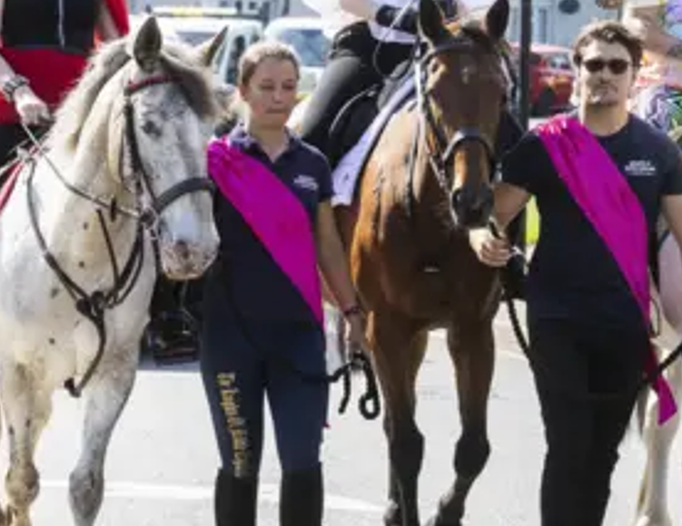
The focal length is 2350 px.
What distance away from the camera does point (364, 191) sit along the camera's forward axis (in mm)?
8957

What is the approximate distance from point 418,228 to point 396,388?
0.62 meters

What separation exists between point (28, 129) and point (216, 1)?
186 feet

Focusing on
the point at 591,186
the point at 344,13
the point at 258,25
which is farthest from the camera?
the point at 258,25

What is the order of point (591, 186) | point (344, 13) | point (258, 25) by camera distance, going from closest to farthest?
point (591, 186), point (344, 13), point (258, 25)

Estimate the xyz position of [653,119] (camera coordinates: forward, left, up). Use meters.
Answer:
(9.60, -1.28, 0.59)

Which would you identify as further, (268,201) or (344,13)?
(344,13)

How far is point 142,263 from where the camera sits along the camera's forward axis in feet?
26.3

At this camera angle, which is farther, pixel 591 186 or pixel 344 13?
pixel 344 13

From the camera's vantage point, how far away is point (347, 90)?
31.1ft

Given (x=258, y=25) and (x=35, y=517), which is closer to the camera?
(x=35, y=517)

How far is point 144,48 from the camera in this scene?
7582 mm

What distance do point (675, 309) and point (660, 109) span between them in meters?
1.56

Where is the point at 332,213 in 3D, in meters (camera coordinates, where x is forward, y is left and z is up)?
(8.20, 0.03, 0.17)

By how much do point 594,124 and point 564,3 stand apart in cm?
6030

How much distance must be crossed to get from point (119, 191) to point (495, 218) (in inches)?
49.6

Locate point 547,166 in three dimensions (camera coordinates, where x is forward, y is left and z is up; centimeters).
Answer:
(785, -69, 32)

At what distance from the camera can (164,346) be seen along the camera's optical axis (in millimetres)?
8333

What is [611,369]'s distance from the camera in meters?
8.00

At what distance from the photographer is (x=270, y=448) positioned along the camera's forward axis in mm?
11762

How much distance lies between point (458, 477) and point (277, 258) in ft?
4.83

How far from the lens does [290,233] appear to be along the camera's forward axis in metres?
7.94

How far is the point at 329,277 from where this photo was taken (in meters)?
8.15
